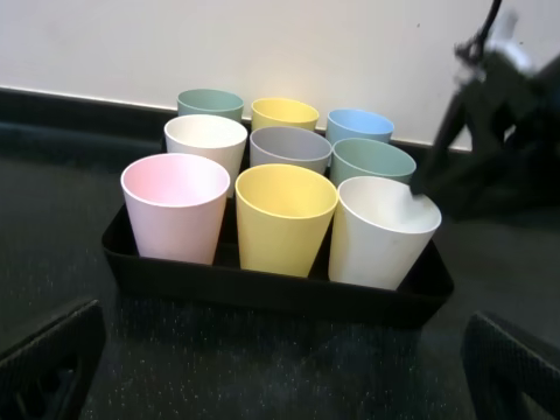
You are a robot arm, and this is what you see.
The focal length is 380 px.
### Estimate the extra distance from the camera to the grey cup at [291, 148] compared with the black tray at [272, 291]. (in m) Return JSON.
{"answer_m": 0.112}

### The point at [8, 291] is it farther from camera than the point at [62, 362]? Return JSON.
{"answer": true}

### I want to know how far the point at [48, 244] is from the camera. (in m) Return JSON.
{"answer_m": 0.324}

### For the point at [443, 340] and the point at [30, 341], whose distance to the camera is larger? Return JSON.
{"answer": "point at [443, 340]"}

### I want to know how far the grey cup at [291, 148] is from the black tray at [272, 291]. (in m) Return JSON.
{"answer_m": 0.166}

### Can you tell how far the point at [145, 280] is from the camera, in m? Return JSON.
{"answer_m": 0.275}

